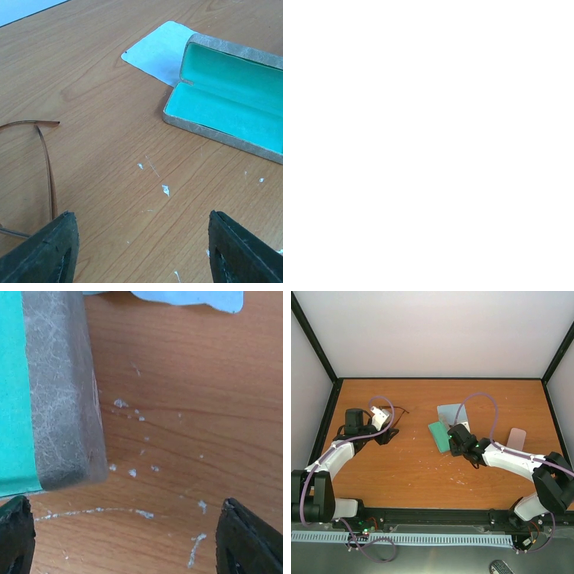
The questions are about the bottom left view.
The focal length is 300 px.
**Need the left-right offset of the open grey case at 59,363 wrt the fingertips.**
left: 2.4 cm

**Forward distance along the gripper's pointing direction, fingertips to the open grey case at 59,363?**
3.2 cm

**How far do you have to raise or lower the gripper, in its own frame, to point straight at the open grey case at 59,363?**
up: 3.8 cm

